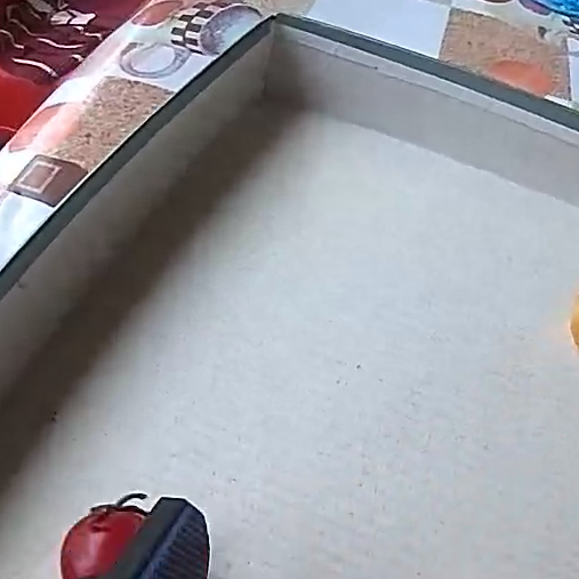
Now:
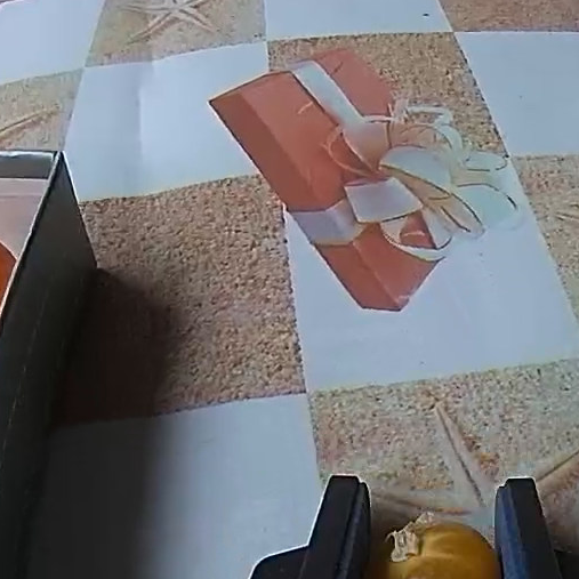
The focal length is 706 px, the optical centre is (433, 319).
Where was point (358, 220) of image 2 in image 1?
out of view
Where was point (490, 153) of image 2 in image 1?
out of view
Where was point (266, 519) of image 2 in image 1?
out of view
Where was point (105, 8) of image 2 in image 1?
out of view
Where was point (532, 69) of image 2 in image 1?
out of view
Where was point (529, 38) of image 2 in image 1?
out of view
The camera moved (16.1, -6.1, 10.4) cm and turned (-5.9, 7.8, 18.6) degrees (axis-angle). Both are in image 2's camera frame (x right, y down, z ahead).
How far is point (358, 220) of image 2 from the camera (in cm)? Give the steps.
Match in image 1: out of view, so can't triangulate
Depth: about 17.4 cm
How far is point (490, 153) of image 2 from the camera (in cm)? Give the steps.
Match in image 1: out of view, so can't triangulate
Depth: about 19.5 cm
